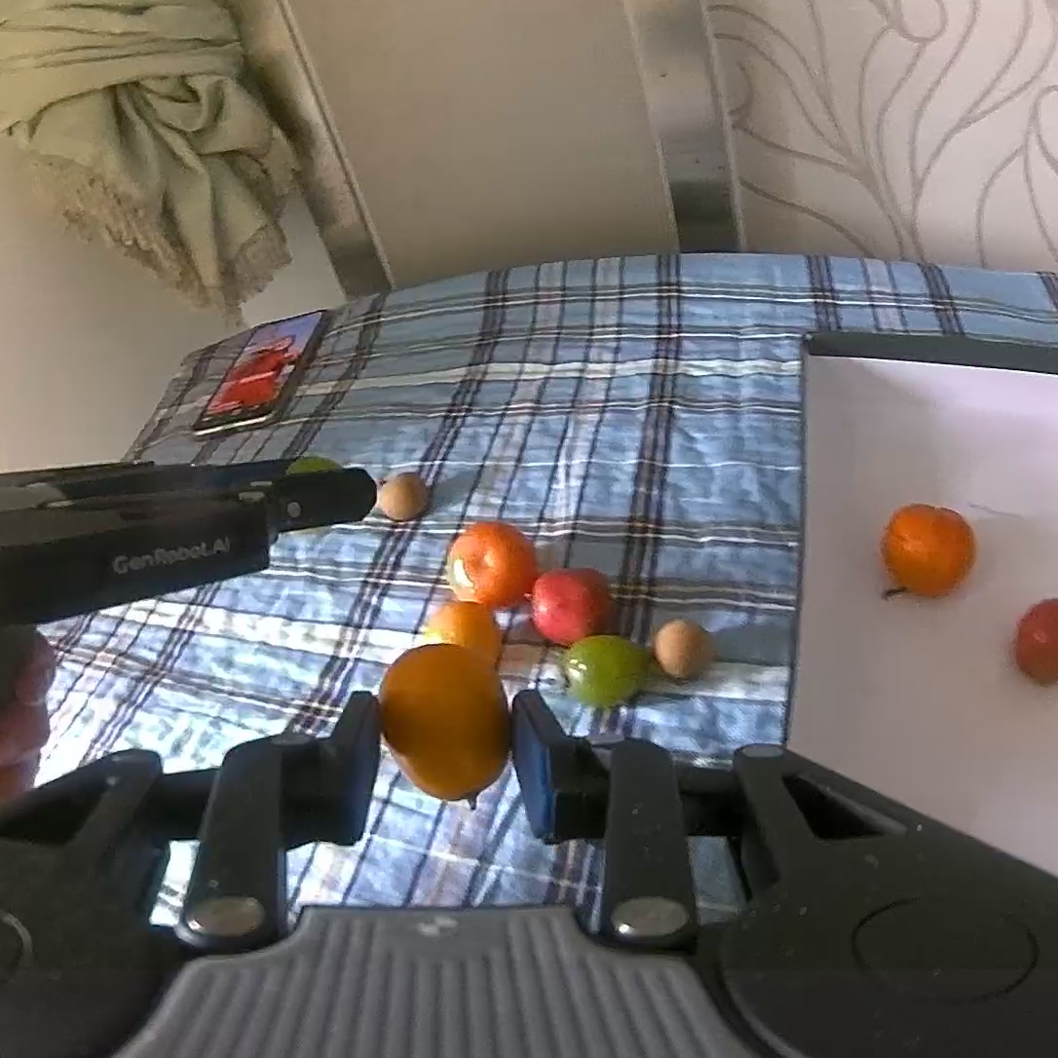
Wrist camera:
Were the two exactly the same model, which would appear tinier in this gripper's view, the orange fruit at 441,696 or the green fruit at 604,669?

the green fruit

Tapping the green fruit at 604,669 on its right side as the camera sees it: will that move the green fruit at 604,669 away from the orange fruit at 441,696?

no

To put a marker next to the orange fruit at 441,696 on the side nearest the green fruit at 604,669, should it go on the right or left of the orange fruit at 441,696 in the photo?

right

